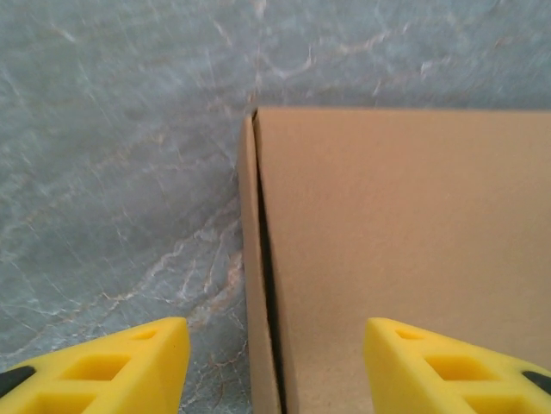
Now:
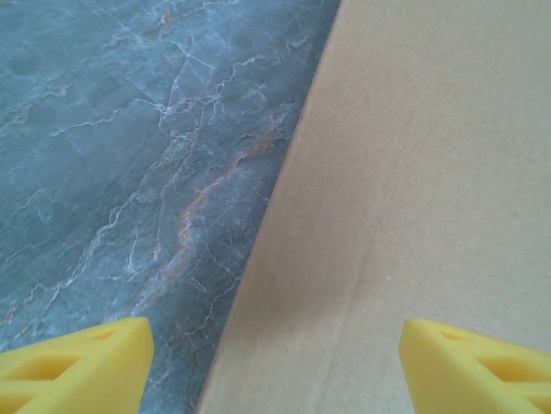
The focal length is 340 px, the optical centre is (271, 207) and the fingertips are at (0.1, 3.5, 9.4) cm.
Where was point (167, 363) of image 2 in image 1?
[196, 389]
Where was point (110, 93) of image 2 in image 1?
[196, 147]
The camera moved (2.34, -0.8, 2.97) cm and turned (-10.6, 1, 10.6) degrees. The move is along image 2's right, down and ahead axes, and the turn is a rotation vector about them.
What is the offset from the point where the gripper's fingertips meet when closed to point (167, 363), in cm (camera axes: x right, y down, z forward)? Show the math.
In image 1: (196, 389)
Lens distortion: small
Corrected for the turn = (196, 389) rotated by (10.6, -1, -10.6) degrees = (223, 325)
Parallax in x = 223 - 167 = 56 px
Pixels from centre = 223 - 271 = -48 px
Depth = (focal length * move right - pixels from centre * move ahead) / parallax = (340 * 2.34 - (-48) * 2.97) / 56 = (795.6 - (-142.56)) / 56 = 938.16 / 56 = 16.8 cm
Right of the camera = (x - centre x) * depth / focal length = (167 - 271) * 16.8 / 340 = -5.1 cm
Down from the camera = (y - centre y) * depth / focal length = (363 - 207) * 16.8 / 340 = 7.7 cm
From the fingertips = (right, down, depth) - fingertips = (-5.1, 7.7, 16.8) - (0.1, 3.5, 9.4) = (-5.2, 4.2, 7.4) cm
Between the fingers? no
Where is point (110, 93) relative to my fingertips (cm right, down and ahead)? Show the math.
In image 1: (196, 147)
Lens distortion: small
Corrected for the turn = (196, 147) rotated by (10.6, -1, -10.6) degrees = (170, 96)
Parallax in x = 170 - 110 = 60 px
Pixels from centre = 170 - 271 = -101 px
Depth = (focal length * move right - pixels from centre * move ahead) / parallax = (340 * 2.34 - (-101) * 2.97) / 60 = (795.6 - (-299.97)) / 60 = 1095.57 / 60 = 18.3 cm
Right of the camera = (x - centre x) * depth / focal length = (110 - 271) * 18.3 / 340 = -8.7 cm
Down from the camera = (y - centre y) * depth / focal length = (93 - 207) * 18.3 / 340 = -6.1 cm
From the fingertips = (right, down, depth) - fingertips = (-8.7, -6.1, 18.3) - (0.1, 3.5, 9.4) = (-8.8, -9.6, 8.9) cm
Between the fingers? no
